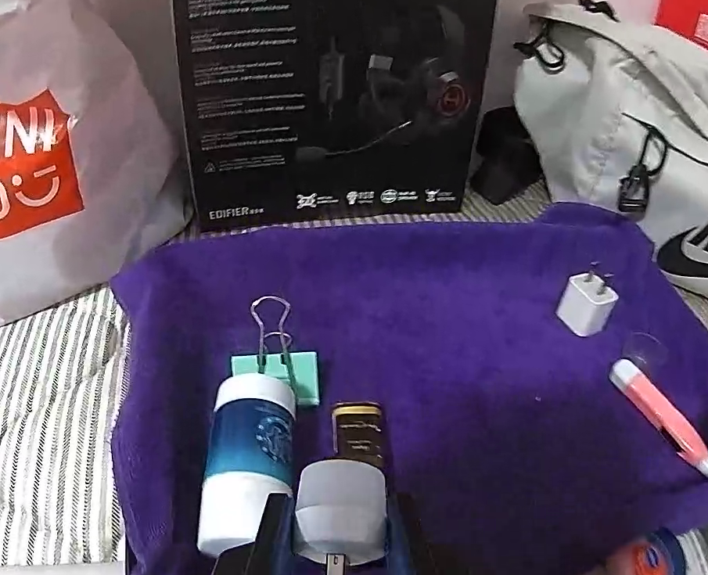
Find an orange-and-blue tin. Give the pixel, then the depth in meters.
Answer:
(655,563), 0.153 meters

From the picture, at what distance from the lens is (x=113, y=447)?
6.79 inches

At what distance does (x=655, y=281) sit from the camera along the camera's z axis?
0.961 feet

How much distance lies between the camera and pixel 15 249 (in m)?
0.23

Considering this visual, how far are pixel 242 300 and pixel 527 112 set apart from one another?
0.931 ft

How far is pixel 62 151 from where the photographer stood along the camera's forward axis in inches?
8.12

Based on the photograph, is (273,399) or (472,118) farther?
(472,118)

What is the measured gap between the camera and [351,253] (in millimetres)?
294

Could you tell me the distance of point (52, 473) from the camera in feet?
0.64

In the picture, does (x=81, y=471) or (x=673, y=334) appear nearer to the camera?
(x=81, y=471)

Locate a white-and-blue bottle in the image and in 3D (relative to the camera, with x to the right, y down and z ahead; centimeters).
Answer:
[246, 461], at (-4.0, 6.4, 16.8)

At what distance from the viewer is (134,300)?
249 mm

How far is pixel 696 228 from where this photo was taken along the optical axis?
29.7 centimetres

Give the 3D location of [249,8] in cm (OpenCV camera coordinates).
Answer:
(-6.0, -17.4, 25.5)

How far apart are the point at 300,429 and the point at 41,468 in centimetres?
14.0

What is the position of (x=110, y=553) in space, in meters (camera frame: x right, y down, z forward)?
(-0.109, 0.112, 0.168)

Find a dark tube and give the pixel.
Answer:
(360, 434)

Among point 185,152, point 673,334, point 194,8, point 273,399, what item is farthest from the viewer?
point 185,152

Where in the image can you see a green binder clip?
[285, 369]

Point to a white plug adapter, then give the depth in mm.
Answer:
(340, 518), 99 mm

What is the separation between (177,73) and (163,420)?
223 mm

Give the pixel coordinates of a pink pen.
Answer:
(663, 416)

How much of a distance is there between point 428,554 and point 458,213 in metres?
0.34
